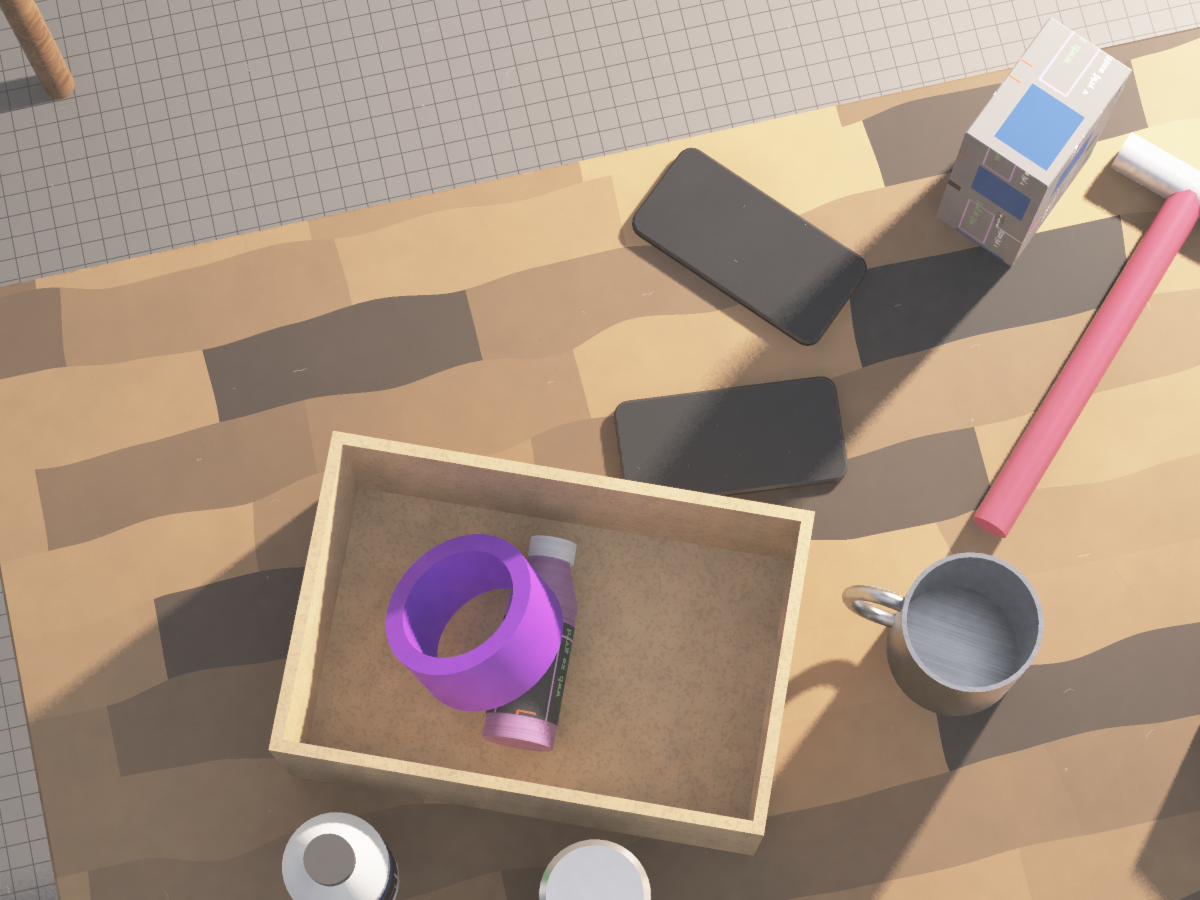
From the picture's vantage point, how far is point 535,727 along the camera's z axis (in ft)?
5.776

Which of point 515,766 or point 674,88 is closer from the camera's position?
point 515,766

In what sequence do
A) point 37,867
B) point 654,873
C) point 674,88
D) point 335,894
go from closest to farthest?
point 335,894 < point 654,873 < point 37,867 < point 674,88

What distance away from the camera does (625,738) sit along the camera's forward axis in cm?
180.2

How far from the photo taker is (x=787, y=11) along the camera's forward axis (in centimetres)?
257.0

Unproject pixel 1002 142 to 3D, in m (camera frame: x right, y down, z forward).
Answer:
(0.248, -0.189, 1.731)

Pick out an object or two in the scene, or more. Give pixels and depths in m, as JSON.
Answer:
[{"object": "bottle", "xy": [339, 861], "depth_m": 1.654}]

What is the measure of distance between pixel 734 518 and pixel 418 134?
0.900 meters

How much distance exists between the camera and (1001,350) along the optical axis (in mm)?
1867

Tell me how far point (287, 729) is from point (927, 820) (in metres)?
0.414

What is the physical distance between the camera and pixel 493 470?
172.7cm

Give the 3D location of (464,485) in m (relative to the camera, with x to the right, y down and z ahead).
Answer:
(-0.086, 0.022, 1.782)

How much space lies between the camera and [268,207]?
2.526 m

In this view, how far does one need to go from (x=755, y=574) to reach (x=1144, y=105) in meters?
0.421

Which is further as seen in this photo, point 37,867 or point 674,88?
point 674,88

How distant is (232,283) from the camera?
187.9 cm

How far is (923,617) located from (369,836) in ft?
1.283

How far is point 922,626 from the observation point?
181.8 centimetres
